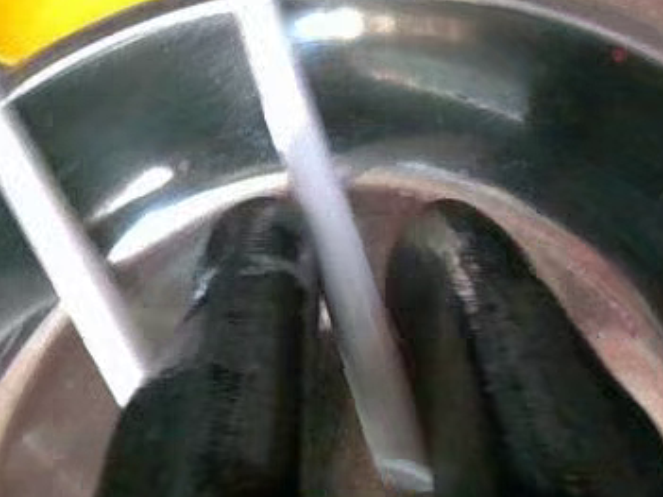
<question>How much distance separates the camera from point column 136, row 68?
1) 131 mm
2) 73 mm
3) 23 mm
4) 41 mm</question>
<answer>1)</answer>
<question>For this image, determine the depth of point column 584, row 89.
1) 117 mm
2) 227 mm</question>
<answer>1)</answer>
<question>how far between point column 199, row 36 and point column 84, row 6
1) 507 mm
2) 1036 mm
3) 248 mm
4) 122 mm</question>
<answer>3)</answer>
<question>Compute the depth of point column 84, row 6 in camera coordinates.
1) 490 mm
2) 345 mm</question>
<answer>2)</answer>
